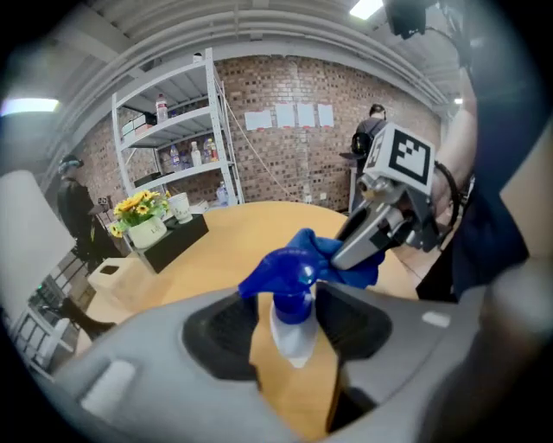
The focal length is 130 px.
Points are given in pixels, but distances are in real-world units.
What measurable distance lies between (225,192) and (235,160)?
20.54 inches

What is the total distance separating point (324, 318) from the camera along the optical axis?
78mm

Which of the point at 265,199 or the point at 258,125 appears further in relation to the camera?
the point at 265,199

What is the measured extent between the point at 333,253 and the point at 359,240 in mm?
39

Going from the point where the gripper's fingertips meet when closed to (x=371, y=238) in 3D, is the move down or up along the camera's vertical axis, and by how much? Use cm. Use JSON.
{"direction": "up", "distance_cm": 3.2}

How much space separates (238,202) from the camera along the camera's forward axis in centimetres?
140.7

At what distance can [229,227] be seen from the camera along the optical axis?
49.4cm

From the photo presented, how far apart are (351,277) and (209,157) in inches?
47.31

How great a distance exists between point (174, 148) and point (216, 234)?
936mm

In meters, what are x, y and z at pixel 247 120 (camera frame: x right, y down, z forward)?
(-0.393, -1.100, 1.227)

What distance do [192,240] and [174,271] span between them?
0.138m

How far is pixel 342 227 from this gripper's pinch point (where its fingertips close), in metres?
0.135

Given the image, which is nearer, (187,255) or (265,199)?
(187,255)

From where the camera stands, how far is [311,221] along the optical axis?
0.461 meters

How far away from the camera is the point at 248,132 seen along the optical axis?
1.287 metres

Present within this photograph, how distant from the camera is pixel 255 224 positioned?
1.624 feet

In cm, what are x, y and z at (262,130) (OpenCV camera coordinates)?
(-23.3, -101.4, 130.8)

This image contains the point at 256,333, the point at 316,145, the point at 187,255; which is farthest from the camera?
the point at 316,145

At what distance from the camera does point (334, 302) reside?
68mm

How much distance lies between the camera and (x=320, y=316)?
84 mm

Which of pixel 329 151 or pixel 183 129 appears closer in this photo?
pixel 183 129

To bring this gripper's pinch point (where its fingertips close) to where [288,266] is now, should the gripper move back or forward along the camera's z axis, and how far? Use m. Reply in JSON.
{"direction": "back", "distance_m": 0.033}

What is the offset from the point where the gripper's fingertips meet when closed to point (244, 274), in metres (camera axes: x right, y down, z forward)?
(-0.093, 0.072, 0.166)

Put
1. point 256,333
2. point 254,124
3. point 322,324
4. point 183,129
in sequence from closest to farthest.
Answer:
1. point 322,324
2. point 256,333
3. point 183,129
4. point 254,124

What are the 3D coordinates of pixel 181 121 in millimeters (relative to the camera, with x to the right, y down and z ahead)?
(-728, -706, 668)

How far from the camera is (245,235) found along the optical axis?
0.429 meters

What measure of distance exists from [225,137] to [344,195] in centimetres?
178.9
